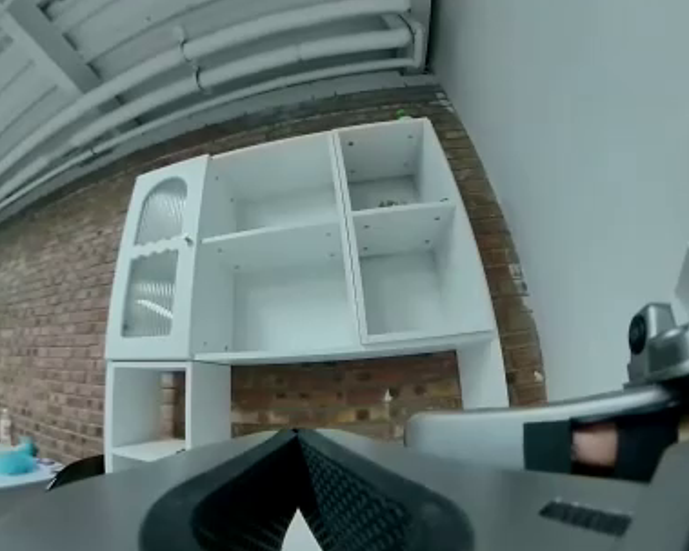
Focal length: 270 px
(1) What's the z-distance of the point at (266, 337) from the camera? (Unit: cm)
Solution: It's 83.5 centimeters away.
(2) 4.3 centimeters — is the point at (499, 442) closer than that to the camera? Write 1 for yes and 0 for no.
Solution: 0
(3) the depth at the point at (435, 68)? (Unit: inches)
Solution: Somewhere near 52.5 inches.
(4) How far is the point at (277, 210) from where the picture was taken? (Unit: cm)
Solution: 99.1 centimeters.
